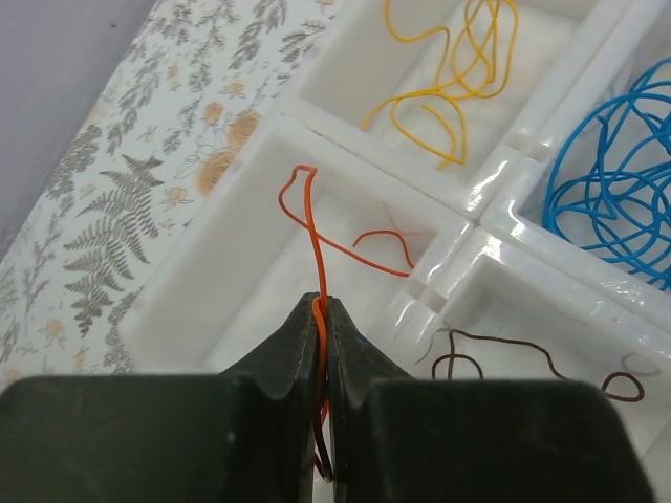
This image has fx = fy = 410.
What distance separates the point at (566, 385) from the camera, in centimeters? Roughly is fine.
Approx. 3cm

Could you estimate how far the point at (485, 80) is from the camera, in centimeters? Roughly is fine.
Approx. 25cm

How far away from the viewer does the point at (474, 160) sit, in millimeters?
Approx. 243mm

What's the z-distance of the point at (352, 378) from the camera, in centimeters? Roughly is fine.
Approx. 7cm

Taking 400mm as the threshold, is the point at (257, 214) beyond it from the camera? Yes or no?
No

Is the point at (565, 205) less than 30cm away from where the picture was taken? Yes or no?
Yes

